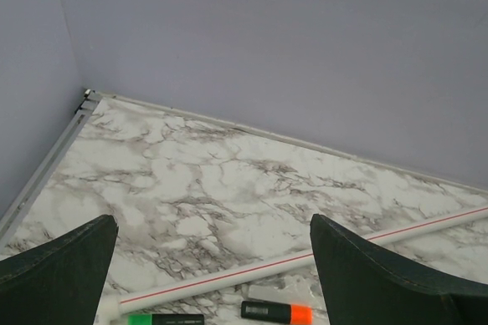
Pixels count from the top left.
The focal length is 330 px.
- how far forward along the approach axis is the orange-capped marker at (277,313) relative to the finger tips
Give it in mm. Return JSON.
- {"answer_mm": 77}
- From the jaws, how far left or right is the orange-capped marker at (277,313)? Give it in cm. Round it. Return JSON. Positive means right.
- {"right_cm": 8}
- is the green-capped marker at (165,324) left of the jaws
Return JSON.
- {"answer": true}
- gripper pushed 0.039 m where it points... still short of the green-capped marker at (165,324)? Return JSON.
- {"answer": true}
